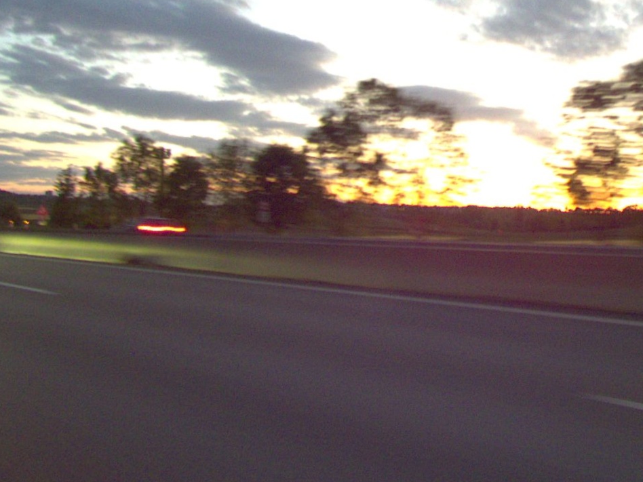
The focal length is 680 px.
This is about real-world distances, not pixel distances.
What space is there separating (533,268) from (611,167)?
23600mm

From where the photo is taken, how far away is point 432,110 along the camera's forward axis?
4067 cm

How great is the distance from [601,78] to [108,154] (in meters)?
52.7

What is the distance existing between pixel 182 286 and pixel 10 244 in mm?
17622

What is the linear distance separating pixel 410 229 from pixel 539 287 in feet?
107

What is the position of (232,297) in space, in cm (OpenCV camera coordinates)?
(-155, 96, 1257)

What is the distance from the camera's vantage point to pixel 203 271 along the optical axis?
58.9 feet

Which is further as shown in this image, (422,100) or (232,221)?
(232,221)

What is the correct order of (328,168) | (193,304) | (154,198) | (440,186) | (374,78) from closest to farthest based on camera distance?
(193,304), (440,186), (374,78), (328,168), (154,198)

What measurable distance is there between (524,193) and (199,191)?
3331cm

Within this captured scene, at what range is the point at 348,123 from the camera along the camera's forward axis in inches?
1893

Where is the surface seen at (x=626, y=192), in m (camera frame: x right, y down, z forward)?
(15.16, -2.31, 31.89)

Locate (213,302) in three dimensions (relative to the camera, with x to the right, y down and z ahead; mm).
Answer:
(-1760, 987, 11878)

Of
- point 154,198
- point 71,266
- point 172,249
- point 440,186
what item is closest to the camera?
point 172,249

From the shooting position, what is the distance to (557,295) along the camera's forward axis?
33.0 feet

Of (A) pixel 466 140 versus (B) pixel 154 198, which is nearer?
(A) pixel 466 140

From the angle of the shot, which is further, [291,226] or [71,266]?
[291,226]

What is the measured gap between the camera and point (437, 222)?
135 feet

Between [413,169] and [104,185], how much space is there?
49.2 m

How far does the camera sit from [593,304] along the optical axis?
374 inches

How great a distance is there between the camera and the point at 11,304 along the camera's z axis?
41.0 feet

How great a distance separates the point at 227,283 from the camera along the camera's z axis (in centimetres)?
1505

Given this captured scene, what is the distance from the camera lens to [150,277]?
17.2 m
